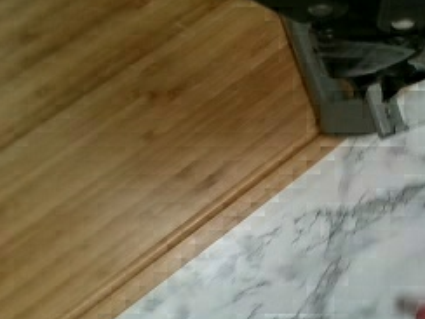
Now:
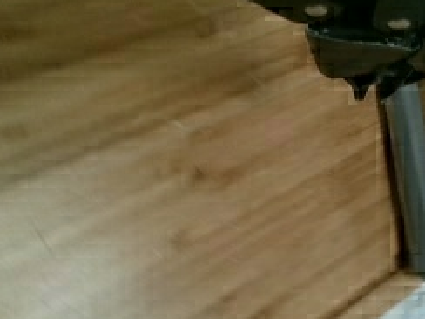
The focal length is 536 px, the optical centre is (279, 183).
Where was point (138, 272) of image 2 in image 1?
[126, 158]
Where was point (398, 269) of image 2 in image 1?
[317, 134]
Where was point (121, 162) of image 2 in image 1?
[103, 97]
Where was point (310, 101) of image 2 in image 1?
[226, 31]
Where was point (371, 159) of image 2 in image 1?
[282, 60]
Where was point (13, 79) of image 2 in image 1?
[34, 63]
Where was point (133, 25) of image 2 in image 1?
[94, 14]
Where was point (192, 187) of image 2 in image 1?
[151, 103]
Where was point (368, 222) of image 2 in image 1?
[287, 105]
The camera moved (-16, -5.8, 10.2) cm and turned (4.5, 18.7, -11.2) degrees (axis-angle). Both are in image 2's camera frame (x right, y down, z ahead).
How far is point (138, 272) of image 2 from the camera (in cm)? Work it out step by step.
In image 1: (126, 158)
Lens distortion: small
Without the rotation = (126, 158) rotated by (-4.5, -18.7, 11.2) degrees = (-84, 147)
Shift in x = -84 - 138 = -222 px
Pixels from centre = -84 - 279 = -363 px
Depth = (focal length * move right - pixels from centre * move ahead) / shift = (536 * (-16) - (-363) * 10.2) / (-222) = (-8576 - (-3702.6)) / (-222) = -4873.4 / (-222) = 22.0 cm
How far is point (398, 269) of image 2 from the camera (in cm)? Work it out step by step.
In image 1: (317, 134)
Lens distortion: small
Without the rotation = (317, 134) rotated by (-4.5, -18.7, 11.2) degrees = (145, 167)
Shift in x = 145 - 398 = -253 px
Pixels from centre = 145 - 279 = -134 px
Depth = (focal length * move right - pixels from centre * move ahead) / shift = (536 * (-16) - (-134) * 10.2) / (-253) = (-8576 - (-1366.8)) / (-253) = -7209.2 / (-253) = 28.5 cm
